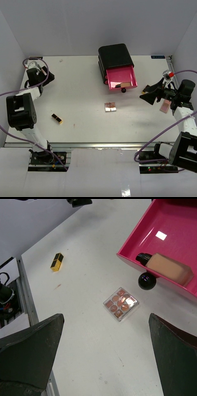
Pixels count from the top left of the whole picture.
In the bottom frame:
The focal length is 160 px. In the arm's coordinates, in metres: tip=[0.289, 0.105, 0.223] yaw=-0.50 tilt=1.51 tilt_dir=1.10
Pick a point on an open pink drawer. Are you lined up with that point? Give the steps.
Open pink drawer: pixel (195, 227)
Spot straight below the gripper: (149, 366)
Offset right in the picture ≈ 0.128 m
Offset up in the picture ≈ 0.186 m
Picture right, in the arm's axes = (cos(yaw), sin(yaw)) = (cos(-0.50), sin(-0.50)) = (0.878, -0.479)
Picture up, in the arm's axes = (-sin(yaw), cos(yaw)) = (0.479, 0.878)
Move = offset right × picture right + offset up × picture up = 0.128 × (0.878, -0.479) + 0.186 × (0.479, 0.878) = (0.201, 0.102) m
New position = tip + move = (0.289, 0.105) + (0.201, 0.102) = (0.490, 0.207) m
Distance to move = √(0.201² + 0.102²) = 0.225 m
Lined up (within 0.02 m)? 0.225 ≥ 0.02, so no
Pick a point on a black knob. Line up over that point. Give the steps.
Black knob: pixel (146, 280)
Spot straight below the gripper: (149, 366)
Offset right in the picture ≈ 0.032 m
Offset up in the picture ≈ 0.108 m
Picture right, in the arm's axes = (cos(yaw), sin(yaw)) = (cos(-0.50), sin(-0.50)) = (0.878, -0.479)
Picture up, in the arm's axes = (-sin(yaw), cos(yaw)) = (0.479, 0.878)
Move = offset right × picture right + offset up × picture up = 0.032 × (0.878, -0.479) + 0.108 × (0.479, 0.878) = (0.080, 0.079) m
New position = tip + move = (0.289, 0.105) + (0.080, 0.079) = (0.369, 0.184) m
Distance to move = √(0.080² + 0.079²) = 0.112 m
Lined up already (within 0.02 m)? 0.112 ≥ 0.02, so no
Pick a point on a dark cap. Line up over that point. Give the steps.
Dark cap: pixel (144, 258)
Spot straight below the gripper: (149, 366)
Offset right in the picture ≈ 0.035 m, after correcting for the viewing angle (in raw pixels, the point is left of the landing spot)
Offset up in the picture ≈ 0.151 m
Picture right, in the arm's axes = (cos(yaw), sin(yaw)) = (cos(-0.50), sin(-0.50)) = (0.878, -0.479)
Picture up, in the arm's axes = (-sin(yaw), cos(yaw)) = (0.479, 0.878)
Move = offset right × picture right + offset up × picture up = 0.035 × (0.878, -0.479) + 0.151 × (0.479, 0.878) = (0.103, 0.116) m
New position = tip + move = (0.289, 0.105) + (0.103, 0.116) = (0.392, 0.221) m
Distance to move = √(0.103² + 0.116²) = 0.155 m
Lined up already (within 0.02 m)? 0.155 ≥ 0.02, so no
